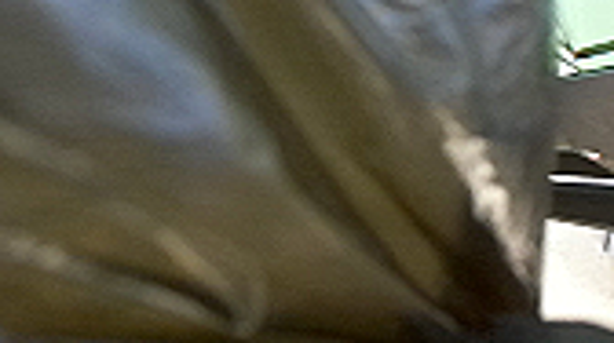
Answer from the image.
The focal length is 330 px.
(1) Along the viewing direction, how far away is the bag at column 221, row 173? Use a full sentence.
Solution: The bag at column 221, row 173 lies at roughly 0.100m from the camera.
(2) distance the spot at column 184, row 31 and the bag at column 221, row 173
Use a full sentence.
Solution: distance from the spot at column 184, row 31 to the bag at column 221, row 173 is roughly 0.045m
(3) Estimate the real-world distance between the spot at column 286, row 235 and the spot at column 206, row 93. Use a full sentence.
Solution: The spot at column 286, row 235 and the spot at column 206, row 93 sit about 0.051m from each other.
